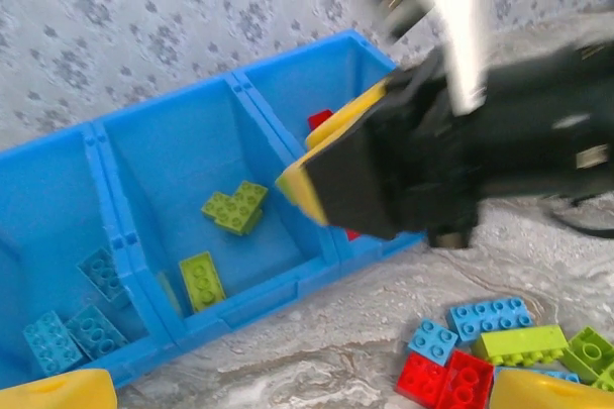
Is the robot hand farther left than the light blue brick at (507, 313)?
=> yep
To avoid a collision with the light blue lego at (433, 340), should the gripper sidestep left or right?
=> left
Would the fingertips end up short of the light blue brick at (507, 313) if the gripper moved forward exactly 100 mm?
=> yep
